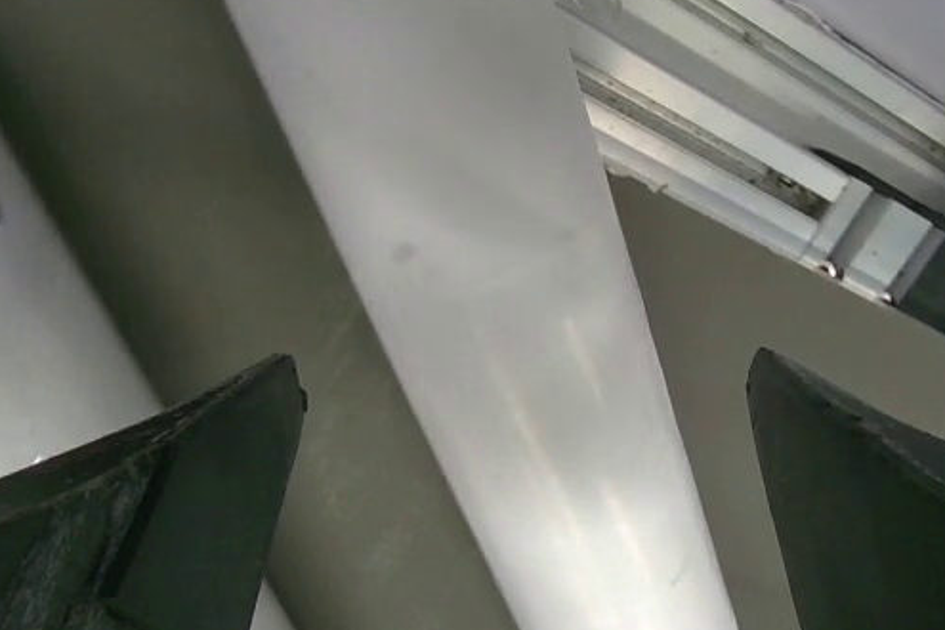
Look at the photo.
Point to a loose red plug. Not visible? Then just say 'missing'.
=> missing
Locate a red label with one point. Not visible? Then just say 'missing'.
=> missing
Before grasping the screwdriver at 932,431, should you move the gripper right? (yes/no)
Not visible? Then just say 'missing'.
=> missing
With respect to the gripper, is the aluminium rail at 795,167 located on the left or on the right? Not visible? Then just say 'missing'.
=> Right
